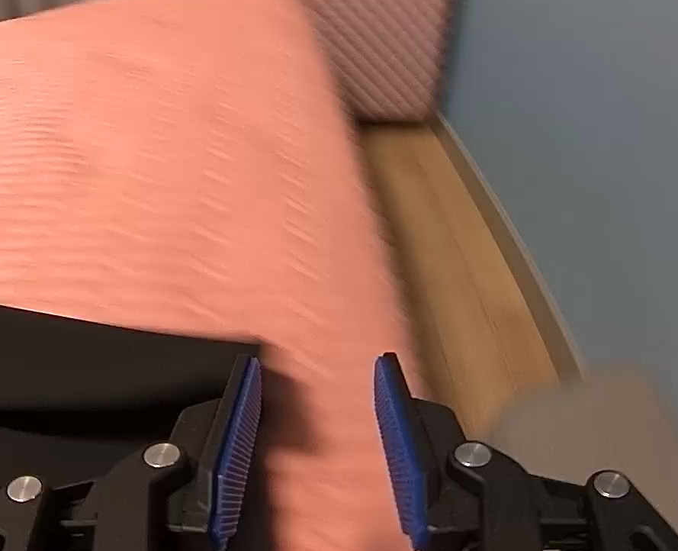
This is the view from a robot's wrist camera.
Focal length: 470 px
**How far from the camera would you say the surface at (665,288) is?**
It's roughly 58.3 cm from the lens.

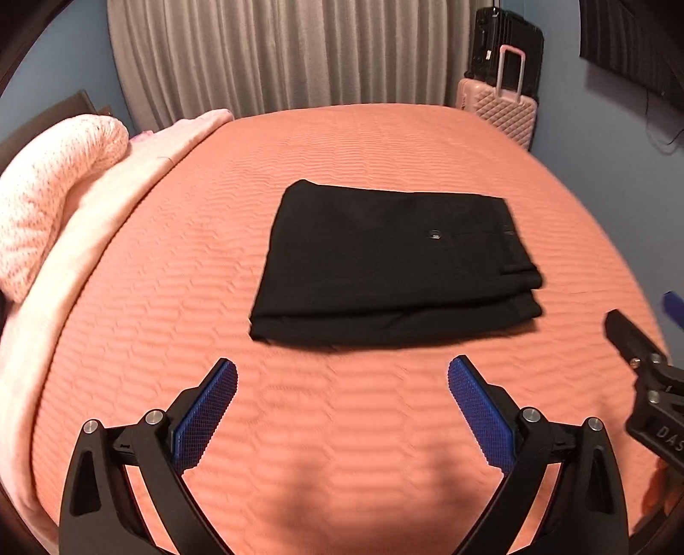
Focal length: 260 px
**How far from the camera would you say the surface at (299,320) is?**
It's roughly 24.6 cm from the lens.

